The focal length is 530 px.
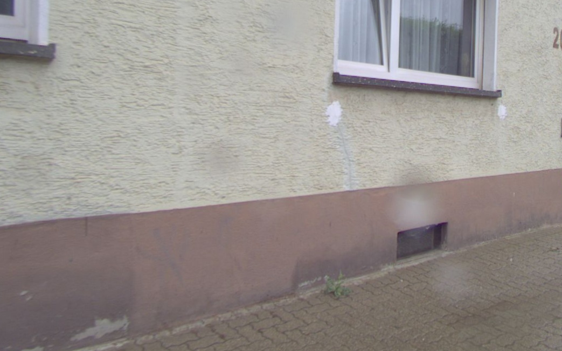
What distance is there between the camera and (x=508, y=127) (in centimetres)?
590

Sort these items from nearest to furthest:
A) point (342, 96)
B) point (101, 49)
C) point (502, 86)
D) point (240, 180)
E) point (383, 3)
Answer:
point (101, 49) < point (240, 180) < point (342, 96) < point (383, 3) < point (502, 86)

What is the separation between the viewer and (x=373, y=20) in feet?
17.0

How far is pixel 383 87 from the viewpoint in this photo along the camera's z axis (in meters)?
4.60

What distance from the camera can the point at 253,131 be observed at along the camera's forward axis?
3826mm

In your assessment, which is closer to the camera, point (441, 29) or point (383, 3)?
point (383, 3)

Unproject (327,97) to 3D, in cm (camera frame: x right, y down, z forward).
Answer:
(37, -60, 420)

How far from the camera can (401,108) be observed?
4757mm

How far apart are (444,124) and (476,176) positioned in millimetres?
769

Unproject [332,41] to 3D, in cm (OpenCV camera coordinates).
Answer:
(45, -113, 460)

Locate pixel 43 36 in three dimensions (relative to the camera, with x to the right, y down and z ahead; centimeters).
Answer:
(-127, -73, 301)

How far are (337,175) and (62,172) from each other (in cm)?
205

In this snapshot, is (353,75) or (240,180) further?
(353,75)

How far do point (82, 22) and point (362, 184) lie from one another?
247cm

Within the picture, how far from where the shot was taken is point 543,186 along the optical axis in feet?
21.4

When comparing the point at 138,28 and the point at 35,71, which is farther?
the point at 138,28

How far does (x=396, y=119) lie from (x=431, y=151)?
0.60m

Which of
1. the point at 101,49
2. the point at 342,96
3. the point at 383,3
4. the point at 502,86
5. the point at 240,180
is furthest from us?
the point at 502,86

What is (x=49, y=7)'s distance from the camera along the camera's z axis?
2980 mm

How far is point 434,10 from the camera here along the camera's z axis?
5.73m

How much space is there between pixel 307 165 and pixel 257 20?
1118mm

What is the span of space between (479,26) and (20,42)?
15.3ft

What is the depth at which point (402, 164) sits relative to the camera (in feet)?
15.9
